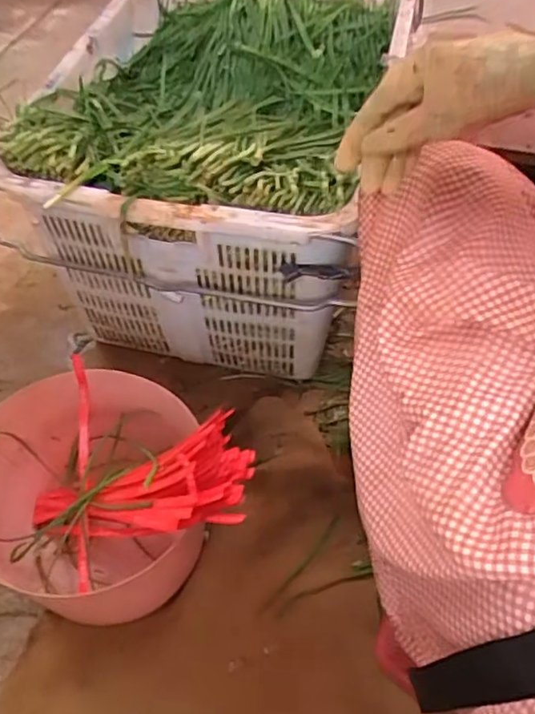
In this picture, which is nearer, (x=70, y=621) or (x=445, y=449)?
(x=445, y=449)

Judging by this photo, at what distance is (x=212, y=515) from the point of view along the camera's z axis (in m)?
0.586

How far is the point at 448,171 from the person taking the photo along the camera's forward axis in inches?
19.97

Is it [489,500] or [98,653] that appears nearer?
[489,500]

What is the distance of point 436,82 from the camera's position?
16.62 inches

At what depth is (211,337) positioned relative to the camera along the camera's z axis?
2.966ft

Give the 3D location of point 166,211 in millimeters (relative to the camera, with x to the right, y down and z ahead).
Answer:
(-114, -165, 676)

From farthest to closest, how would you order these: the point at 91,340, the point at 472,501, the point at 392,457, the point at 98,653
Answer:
the point at 91,340
the point at 98,653
the point at 392,457
the point at 472,501

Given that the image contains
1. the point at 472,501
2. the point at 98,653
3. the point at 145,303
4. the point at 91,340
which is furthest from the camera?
the point at 91,340

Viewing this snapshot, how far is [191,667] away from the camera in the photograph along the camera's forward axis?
711mm

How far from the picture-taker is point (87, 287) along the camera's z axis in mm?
875

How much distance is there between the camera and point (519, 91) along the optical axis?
0.402 m

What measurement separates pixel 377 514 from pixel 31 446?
52.5cm

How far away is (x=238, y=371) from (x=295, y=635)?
0.407 metres

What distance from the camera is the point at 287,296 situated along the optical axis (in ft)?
2.573

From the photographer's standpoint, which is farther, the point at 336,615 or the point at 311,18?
the point at 311,18

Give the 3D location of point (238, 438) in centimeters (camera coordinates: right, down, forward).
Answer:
(-4.4, 12.0, 89.1)

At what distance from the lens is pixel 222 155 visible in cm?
72.1

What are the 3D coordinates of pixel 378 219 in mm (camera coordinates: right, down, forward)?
(106, -133, 586)

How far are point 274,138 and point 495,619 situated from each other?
642 millimetres

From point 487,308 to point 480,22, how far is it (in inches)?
61.29

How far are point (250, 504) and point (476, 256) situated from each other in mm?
490

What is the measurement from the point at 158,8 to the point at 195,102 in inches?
17.24
